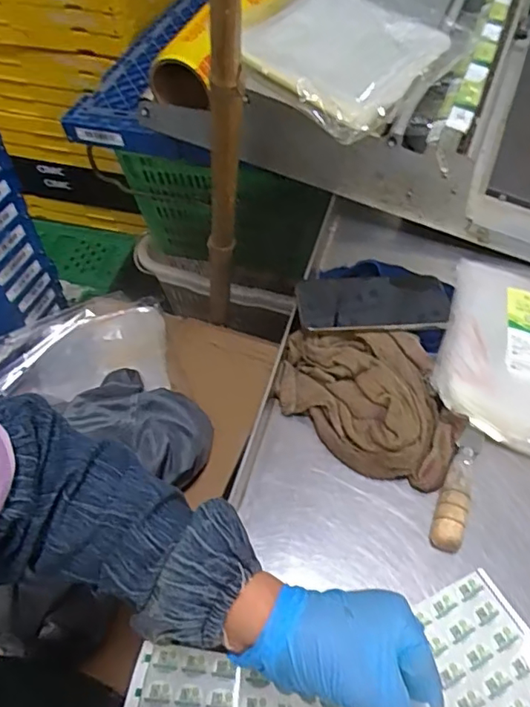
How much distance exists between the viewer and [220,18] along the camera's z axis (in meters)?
0.466

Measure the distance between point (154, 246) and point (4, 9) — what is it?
0.490 m

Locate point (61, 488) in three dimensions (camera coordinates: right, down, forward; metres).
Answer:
(-0.127, 0.084, 0.341)

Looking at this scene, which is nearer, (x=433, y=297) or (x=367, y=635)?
(x=367, y=635)

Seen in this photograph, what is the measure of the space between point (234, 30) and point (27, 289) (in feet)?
1.671

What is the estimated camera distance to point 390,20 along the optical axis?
66.9 centimetres

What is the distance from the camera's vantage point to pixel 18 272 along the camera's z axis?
79.3 cm

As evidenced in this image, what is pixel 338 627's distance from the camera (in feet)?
1.006

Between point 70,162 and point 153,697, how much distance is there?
1.094 meters

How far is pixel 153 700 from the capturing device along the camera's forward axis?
0.379m

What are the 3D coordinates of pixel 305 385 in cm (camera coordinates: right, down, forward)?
(4.1, 3.2, 55.0)

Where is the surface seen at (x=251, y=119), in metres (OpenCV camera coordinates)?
(-0.016, -0.270, 0.631)

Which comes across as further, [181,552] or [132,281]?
[132,281]

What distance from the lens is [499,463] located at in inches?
20.14

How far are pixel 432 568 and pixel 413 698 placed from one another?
0.170m

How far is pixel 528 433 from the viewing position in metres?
0.510

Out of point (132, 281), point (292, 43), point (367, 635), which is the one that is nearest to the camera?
point (367, 635)

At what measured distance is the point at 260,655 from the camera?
30.8cm

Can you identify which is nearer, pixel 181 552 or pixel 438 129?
pixel 181 552

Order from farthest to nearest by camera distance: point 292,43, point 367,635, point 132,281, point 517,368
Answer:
point 132,281 > point 292,43 > point 517,368 > point 367,635

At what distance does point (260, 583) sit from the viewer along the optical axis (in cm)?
32.4

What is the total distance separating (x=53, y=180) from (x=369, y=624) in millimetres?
1222

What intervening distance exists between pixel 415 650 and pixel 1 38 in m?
1.185
